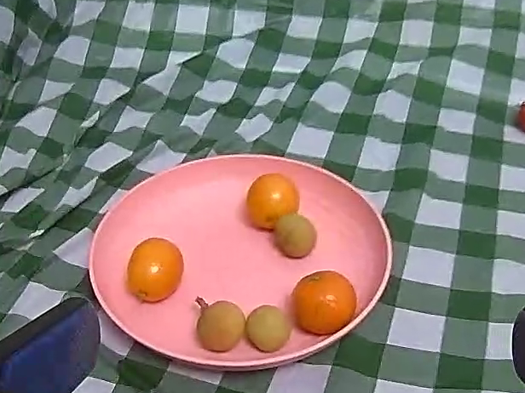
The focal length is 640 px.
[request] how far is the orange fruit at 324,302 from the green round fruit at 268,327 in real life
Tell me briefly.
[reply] About 0.036 meters.
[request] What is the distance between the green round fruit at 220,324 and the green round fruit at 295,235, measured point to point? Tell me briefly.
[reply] Roughly 0.092 meters in a straight line.
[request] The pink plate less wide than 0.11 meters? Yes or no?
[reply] no
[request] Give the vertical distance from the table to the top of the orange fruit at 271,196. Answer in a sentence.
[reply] It reaches 0.024 meters.
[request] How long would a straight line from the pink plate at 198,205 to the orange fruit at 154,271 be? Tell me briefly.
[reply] Close to 0.090 meters.
